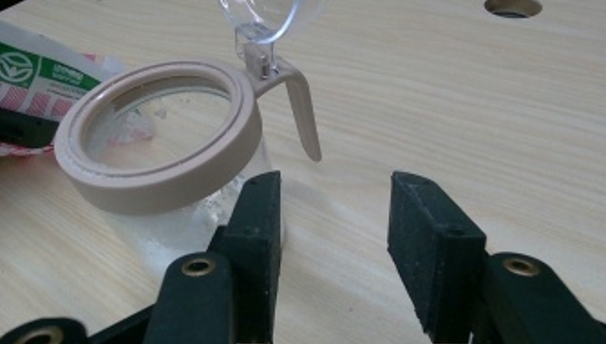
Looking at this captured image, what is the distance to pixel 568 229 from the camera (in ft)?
0.674

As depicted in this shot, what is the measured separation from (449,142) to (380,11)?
19.0 cm

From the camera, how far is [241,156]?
0.481 ft

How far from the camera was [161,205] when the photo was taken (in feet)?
0.447

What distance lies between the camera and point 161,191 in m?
0.132

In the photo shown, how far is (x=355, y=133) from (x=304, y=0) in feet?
0.466

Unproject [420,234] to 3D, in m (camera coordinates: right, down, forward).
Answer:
(0.025, 0.013, 0.082)

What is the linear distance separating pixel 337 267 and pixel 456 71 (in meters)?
0.195

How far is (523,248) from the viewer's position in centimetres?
20.0

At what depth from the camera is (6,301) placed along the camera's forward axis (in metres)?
0.210

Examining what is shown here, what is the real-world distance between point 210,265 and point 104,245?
19.1cm

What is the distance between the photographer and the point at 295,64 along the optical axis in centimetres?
33.9

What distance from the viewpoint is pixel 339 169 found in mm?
251

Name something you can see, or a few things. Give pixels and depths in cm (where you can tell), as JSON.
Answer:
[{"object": "jar", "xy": [156, 138]}, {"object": "tabletop", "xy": [507, 125], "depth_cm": 26.2}]

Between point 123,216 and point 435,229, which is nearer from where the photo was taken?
point 435,229

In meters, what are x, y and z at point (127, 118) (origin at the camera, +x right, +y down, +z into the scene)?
(-0.080, -0.024, 0.180)

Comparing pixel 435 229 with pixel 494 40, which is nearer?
pixel 435 229
